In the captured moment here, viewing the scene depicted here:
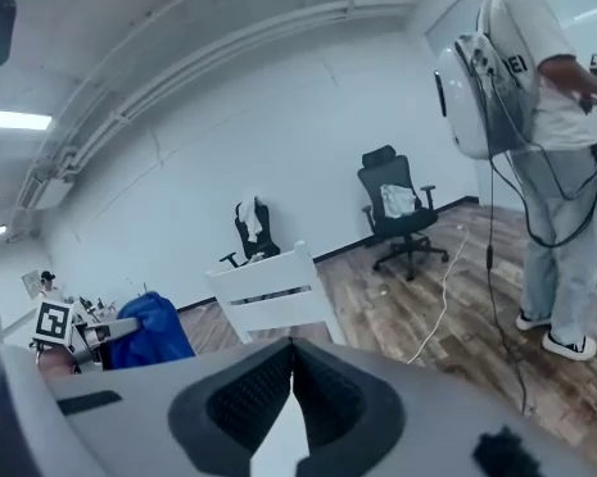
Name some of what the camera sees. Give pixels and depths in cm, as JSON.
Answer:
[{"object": "chair", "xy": [266, 289], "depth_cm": 53.9}, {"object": "cloth", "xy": [148, 332], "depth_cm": 27.6}]

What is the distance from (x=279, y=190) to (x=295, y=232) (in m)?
0.57

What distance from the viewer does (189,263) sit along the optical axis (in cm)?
253.3

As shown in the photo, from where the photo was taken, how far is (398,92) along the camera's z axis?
1927mm

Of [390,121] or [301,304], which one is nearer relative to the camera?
[301,304]

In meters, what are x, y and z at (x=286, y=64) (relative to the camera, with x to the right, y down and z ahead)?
(-0.139, -2.160, 1.925)

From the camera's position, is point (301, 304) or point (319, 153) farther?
point (319, 153)

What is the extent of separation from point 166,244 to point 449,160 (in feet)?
13.31

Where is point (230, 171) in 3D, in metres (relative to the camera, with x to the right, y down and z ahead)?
(-0.841, -0.838, 2.252)

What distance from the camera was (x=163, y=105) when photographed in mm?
2029

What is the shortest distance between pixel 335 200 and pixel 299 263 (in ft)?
6.43

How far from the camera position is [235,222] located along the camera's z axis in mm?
2358

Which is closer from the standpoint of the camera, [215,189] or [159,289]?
[215,189]

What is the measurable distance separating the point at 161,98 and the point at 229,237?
1962mm

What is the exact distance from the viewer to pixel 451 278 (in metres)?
1.21

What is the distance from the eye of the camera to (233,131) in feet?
7.02

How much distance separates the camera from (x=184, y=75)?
1574 mm

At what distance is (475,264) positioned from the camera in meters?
1.19
